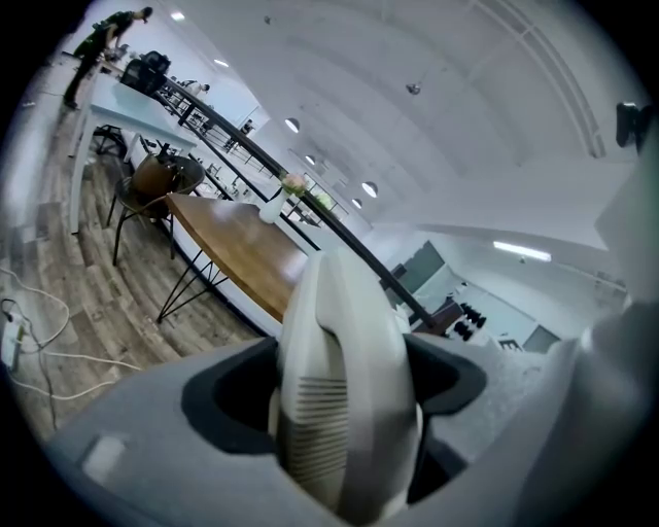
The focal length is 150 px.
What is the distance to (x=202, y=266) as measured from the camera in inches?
40.59

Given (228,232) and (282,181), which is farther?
(282,181)

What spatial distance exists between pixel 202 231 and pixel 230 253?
111mm

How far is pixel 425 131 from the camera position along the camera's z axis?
2.12 meters

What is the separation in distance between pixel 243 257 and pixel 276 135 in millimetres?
6466

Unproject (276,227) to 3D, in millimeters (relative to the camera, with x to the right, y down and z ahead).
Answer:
(-358, -213, 913)

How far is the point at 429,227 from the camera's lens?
2.69m

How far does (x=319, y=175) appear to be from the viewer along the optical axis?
5.83 metres

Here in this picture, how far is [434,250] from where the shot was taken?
364.9 centimetres

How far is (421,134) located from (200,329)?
4.12 meters

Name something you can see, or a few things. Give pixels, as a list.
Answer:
- handset [339,391]

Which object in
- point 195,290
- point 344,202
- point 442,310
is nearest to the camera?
point 195,290

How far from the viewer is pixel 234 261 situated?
1.342 feet

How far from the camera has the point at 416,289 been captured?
390.5cm

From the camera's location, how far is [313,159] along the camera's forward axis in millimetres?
5473

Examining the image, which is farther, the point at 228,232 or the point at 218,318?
the point at 218,318

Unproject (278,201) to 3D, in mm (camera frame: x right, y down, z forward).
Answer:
(-312, -343, 806)

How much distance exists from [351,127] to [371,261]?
4520mm
